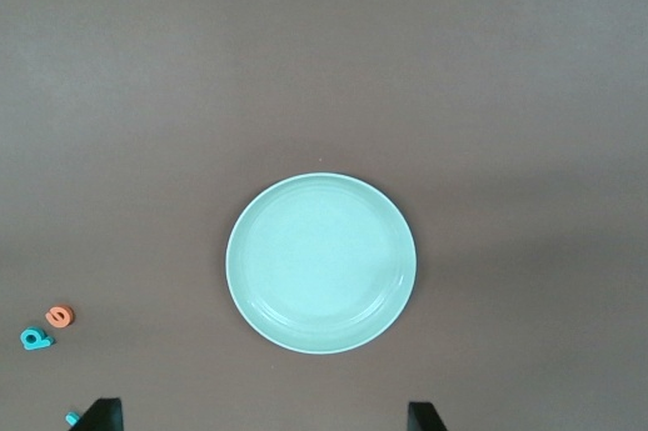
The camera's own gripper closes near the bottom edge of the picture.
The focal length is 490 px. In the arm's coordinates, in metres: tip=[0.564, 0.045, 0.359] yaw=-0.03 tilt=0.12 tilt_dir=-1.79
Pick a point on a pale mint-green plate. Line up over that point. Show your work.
Pale mint-green plate: pixel (319, 250)
Going straight down, the gripper lands at: (295, 215)
Offset right in the image ≈ 0.025 m
Offset up in the image ≈ -0.039 m
Image right, in the arm's axes = (cos(yaw), sin(yaw)) = (cos(-0.03), sin(-0.03)) = (1.000, -0.030)
Image up, in the arm's axes = (-sin(yaw), cos(yaw)) = (0.030, 1.000)
Move = offset right × image right + offset up × image up = 0.025 × (1.000, -0.030) + (-0.039) × (0.030, 1.000) = (0.024, -0.040) m
Goal = tip + move = (0.564, 0.045) + (0.024, -0.040) = (0.588, 0.005) m
Distance to move = √(0.024² + (-0.040)²) = 0.047 m
Already lined up (within 0.02 m)? 0.047 ≥ 0.02, so no
